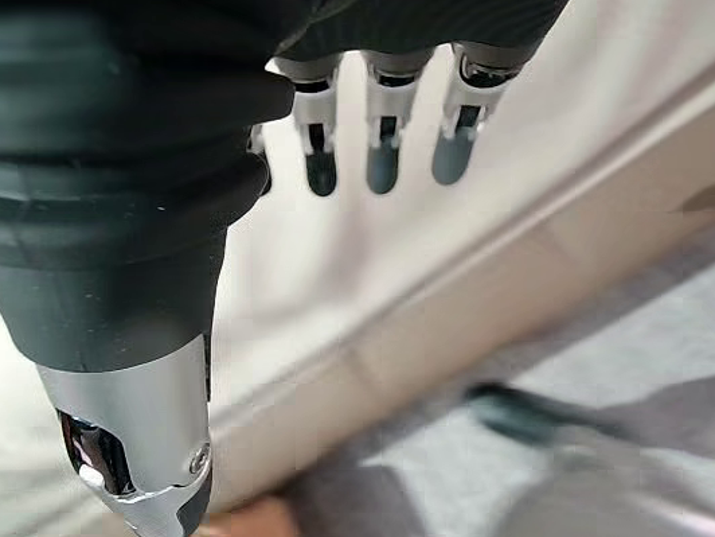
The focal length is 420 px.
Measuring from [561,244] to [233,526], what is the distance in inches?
18.71

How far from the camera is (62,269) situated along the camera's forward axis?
47 mm

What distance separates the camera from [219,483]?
44.4 cm

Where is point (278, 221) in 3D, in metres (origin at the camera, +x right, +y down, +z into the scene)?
(-0.056, -0.033, 0.297)

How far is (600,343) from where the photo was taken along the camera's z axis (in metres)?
0.60

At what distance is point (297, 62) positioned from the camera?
10.6 centimetres

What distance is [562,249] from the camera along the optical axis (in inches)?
15.76

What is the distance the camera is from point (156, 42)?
0.04m

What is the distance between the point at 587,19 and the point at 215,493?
20.46 inches

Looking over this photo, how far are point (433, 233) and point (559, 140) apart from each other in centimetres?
10.5

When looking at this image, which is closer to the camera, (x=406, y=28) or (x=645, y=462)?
(x=406, y=28)

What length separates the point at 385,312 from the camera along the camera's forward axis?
40.0 centimetres

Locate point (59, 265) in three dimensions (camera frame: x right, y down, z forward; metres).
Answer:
(-0.035, 0.000, 0.047)

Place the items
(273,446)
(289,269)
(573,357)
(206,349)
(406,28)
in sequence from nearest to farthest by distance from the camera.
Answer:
(206,349), (406,28), (289,269), (273,446), (573,357)

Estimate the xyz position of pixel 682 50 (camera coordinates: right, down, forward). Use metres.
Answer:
(0.212, -0.142, 0.306)

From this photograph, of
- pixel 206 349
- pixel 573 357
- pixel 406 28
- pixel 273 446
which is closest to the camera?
pixel 206 349

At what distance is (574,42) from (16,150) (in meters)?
0.31

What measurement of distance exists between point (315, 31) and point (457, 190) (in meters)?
0.25

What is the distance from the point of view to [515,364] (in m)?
0.62

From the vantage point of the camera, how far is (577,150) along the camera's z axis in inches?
13.13

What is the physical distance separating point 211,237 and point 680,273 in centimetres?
69.2

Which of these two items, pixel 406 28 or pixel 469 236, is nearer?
pixel 406 28

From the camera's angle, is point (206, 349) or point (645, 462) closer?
point (206, 349)
